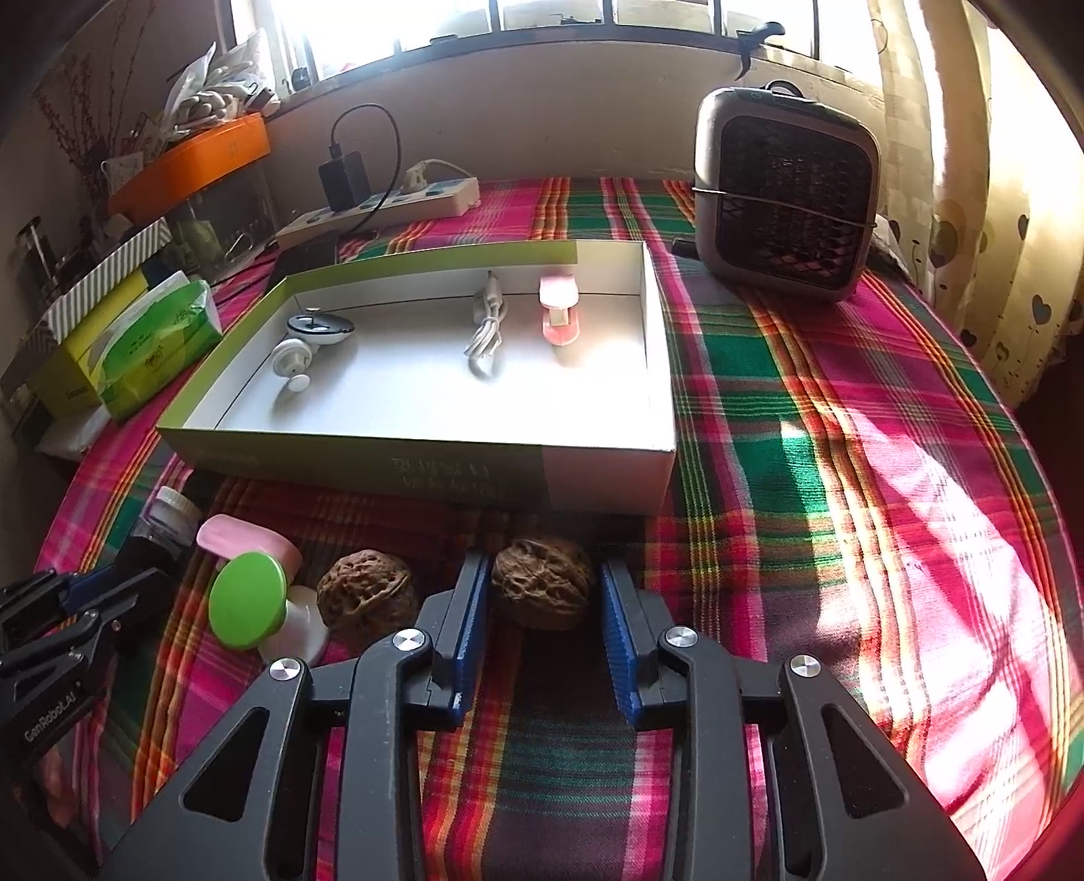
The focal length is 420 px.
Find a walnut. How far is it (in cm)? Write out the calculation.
Position in the image: (543, 579)
Endpoints: (492, 584), (592, 584)
Size in the image = 592 - 492 = 100 px
Real size: about 2.7 cm
Distance = focal length * real size / size in the image = 420 * 2.7 / 100 = 11.3 cm
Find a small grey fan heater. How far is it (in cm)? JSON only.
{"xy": [788, 173], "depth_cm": 16.3}
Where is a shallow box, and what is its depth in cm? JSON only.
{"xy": [574, 426], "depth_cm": 16.8}
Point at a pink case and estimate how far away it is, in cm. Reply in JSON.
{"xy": [223, 537], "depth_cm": 12.1}
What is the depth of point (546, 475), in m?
0.127
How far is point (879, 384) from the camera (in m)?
0.172
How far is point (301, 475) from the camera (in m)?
0.152
